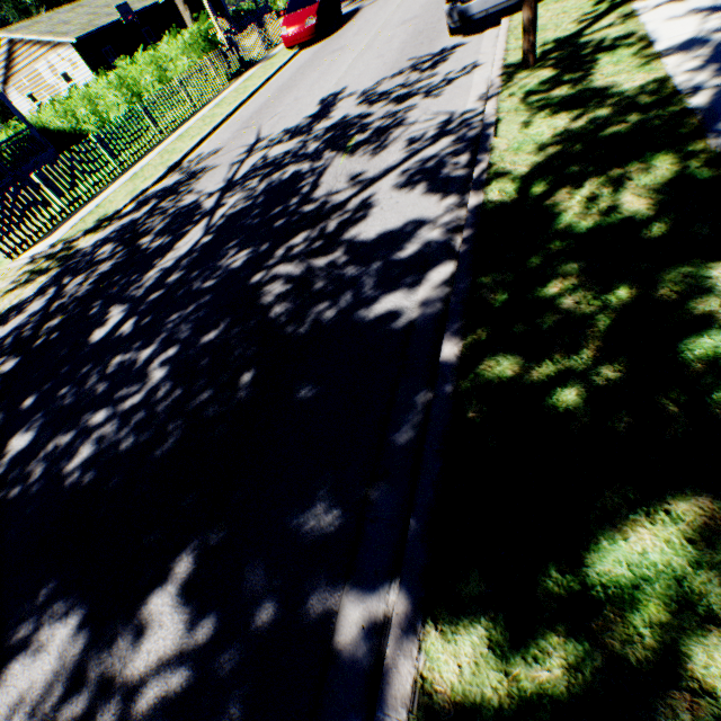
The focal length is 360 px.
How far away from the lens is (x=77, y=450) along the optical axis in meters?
3.89

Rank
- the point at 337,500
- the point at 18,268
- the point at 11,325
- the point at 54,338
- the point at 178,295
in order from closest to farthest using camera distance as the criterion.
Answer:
the point at 337,500 < the point at 178,295 < the point at 54,338 < the point at 11,325 < the point at 18,268

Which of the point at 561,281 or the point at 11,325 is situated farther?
the point at 11,325

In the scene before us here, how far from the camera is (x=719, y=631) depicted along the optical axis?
4.89 feet

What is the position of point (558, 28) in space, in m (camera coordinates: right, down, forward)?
(3.53, -5.92, 6.44)

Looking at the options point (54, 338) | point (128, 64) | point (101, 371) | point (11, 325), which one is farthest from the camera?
point (128, 64)

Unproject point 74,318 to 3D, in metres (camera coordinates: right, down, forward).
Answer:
(-4.85, -0.72, 6.12)

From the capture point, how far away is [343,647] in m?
2.00

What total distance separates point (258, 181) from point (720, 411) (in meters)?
7.63

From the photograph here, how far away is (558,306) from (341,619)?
2591mm

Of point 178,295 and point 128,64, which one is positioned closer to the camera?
point 178,295

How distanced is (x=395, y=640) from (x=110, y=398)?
161 inches

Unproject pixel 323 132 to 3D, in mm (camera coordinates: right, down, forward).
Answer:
(-788, -4907, 7754)

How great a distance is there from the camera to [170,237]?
6.98 metres

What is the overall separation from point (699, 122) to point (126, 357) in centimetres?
690

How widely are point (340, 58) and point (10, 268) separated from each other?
11940 millimetres

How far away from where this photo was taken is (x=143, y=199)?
9430 millimetres

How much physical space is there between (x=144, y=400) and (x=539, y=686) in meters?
4.13

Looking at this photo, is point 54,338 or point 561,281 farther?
point 54,338

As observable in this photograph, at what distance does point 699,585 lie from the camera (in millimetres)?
1592

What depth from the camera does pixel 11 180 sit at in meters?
15.7

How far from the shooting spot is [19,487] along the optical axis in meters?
3.84

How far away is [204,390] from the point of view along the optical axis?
3.77 meters
